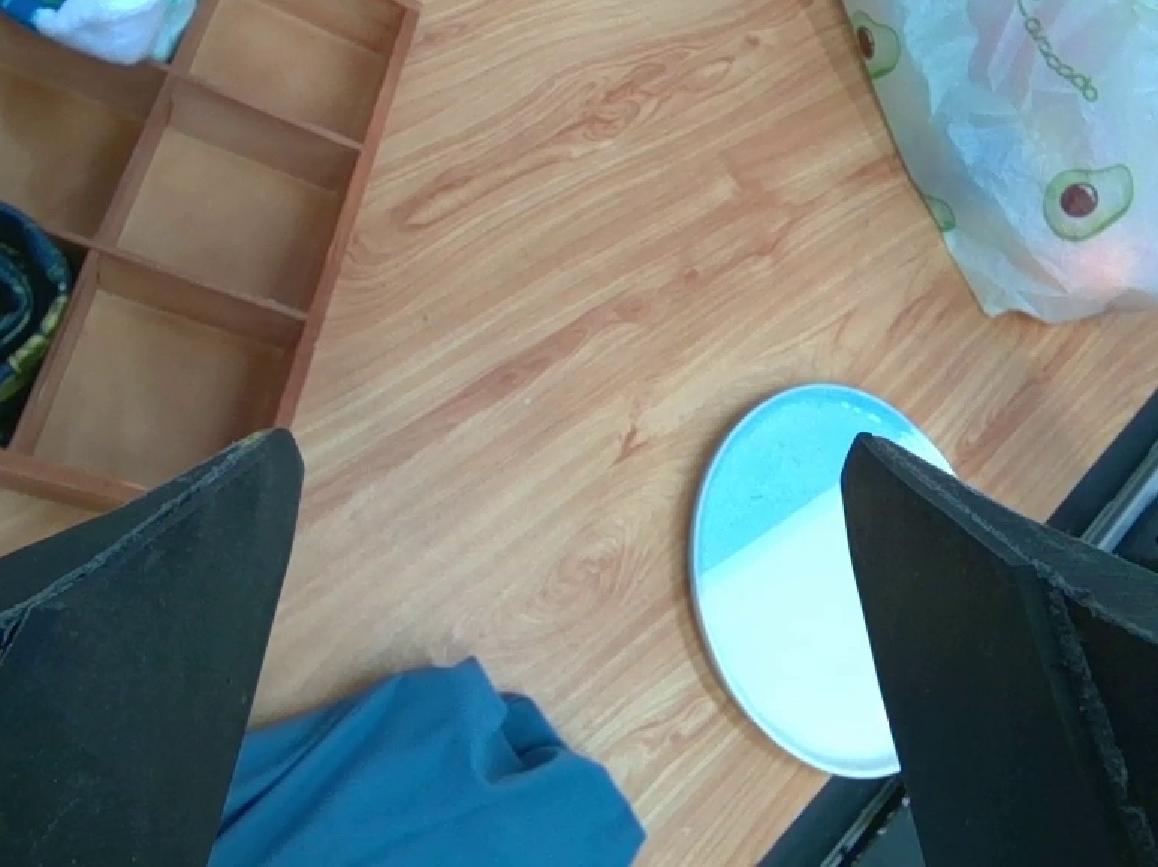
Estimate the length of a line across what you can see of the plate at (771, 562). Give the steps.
True span ≈ 20.0 cm
Opposite edges: (778, 744), (841, 387)
Span in pixels = √((841 - 778)² + (744 - 387)²) = 363 px
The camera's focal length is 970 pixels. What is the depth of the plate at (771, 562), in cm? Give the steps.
Depth = focal length × true span / span in pixels = 970 × 20.0 / 363 = 53.4 cm
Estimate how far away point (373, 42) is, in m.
0.490
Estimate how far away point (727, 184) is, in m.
0.588
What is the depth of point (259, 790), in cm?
35.0
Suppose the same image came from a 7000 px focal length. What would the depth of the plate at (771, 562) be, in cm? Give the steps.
Depth = focal length × true span / span in pixels = 7000 × 20.0 / 363 = 385.7 cm
